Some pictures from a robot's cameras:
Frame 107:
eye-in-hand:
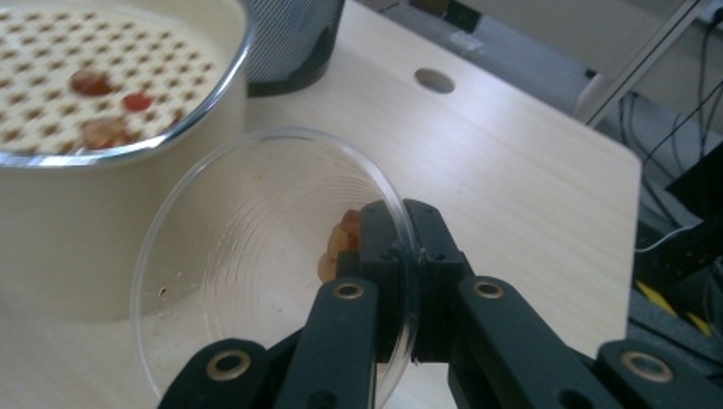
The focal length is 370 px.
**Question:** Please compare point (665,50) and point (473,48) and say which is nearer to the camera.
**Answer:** point (665,50)

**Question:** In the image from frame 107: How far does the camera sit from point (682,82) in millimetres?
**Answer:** 1213

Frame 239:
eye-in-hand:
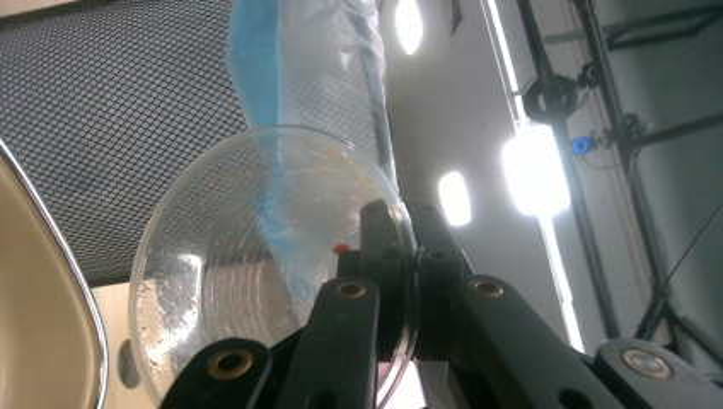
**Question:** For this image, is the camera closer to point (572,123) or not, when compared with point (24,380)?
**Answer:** Nope

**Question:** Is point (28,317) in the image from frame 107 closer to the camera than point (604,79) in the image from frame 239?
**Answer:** Yep

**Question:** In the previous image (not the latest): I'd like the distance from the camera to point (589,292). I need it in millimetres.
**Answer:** 292

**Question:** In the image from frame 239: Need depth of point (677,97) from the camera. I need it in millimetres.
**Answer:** 2077

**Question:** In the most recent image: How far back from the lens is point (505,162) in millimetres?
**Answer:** 2909

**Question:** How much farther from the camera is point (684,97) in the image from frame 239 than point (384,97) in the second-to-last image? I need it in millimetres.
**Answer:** 1677

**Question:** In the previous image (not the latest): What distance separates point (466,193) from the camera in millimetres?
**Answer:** 327

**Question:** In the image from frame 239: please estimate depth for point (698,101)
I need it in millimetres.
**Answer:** 2024

